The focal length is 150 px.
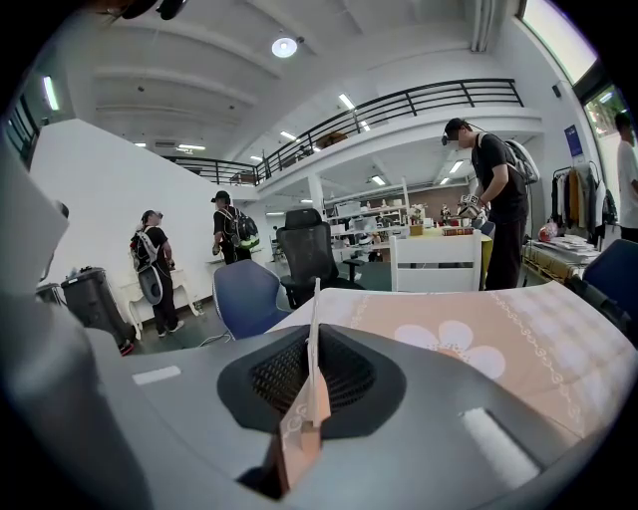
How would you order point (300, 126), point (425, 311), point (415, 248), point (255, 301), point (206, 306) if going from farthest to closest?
point (300, 126) → point (206, 306) → point (255, 301) → point (415, 248) → point (425, 311)

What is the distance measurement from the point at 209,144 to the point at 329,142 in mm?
5591

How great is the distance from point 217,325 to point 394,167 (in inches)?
215.91

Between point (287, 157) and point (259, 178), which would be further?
point (259, 178)

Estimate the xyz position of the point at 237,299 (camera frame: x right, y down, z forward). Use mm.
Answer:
(-472, 278, 799)

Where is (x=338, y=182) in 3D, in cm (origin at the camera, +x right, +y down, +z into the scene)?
(71.1, -245.3, 502.6)

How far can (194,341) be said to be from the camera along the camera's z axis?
128.7 centimetres

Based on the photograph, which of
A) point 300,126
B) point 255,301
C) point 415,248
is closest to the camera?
point 415,248

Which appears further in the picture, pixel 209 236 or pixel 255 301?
pixel 209 236

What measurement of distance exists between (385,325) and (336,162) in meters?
3.589

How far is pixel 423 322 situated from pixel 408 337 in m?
0.053

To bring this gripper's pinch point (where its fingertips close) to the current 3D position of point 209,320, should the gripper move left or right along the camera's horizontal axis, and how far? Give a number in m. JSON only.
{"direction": "left", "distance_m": 1.514}

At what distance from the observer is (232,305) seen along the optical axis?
75.9 cm

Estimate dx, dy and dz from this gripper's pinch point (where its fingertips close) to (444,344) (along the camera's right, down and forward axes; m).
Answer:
(0.203, 0.091, 0.065)

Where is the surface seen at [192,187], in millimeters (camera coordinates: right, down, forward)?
(-2262, -1159, 2126)

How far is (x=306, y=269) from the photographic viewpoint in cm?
133.0

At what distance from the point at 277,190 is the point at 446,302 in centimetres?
480.6

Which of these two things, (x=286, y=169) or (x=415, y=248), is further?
(x=286, y=169)

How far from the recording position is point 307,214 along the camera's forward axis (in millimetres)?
1384

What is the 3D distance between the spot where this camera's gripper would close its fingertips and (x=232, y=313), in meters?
0.847

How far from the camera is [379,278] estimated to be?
2.571m

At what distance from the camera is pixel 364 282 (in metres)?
2.511

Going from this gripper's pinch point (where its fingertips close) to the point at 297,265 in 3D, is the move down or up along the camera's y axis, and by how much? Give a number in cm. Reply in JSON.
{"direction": "down", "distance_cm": 6.6}

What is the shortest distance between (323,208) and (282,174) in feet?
5.353

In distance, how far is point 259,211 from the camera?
6.174m

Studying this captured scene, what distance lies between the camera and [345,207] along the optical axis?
3.425 meters

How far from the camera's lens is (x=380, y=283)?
2347 mm
